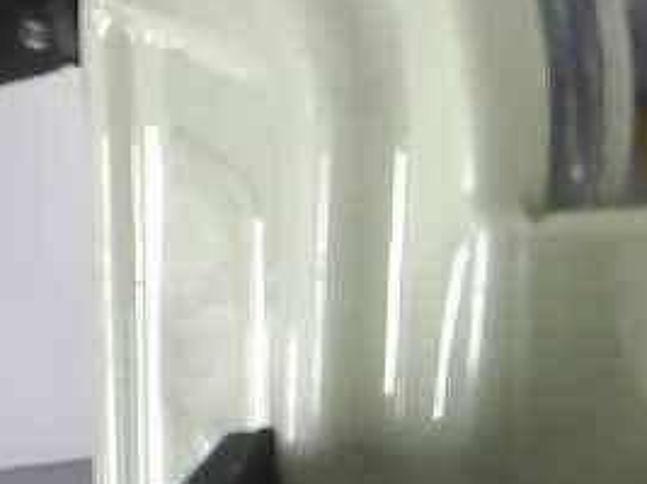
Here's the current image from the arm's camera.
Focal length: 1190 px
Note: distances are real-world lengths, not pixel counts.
Query: How far off is the spot at pixel 347,136 from the spot at pixel 573,468?
Result: 3.2 centimeters
Query: How much farther into the scene does the spot at pixel 161,30 lie than the spot at pixel 347,136?
Result: 3.6 centimeters
Query: How far off is the spot at pixel 563,301 from whoever took this picture?
Result: 8.8 centimeters
Query: The spot at pixel 534,20 and the spot at pixel 563,301: distance?
Result: 2.1 centimeters
Query: Estimate how far from the lens the spot at pixel 534,20 is.
Result: 8.8 centimeters
Query: From the camera's point of view, is the spot at pixel 357,267 more than 5 centimeters away?
Result: Yes
Query: Depth estimate for the spot at pixel 573,468, please.
Result: 9.2 centimeters
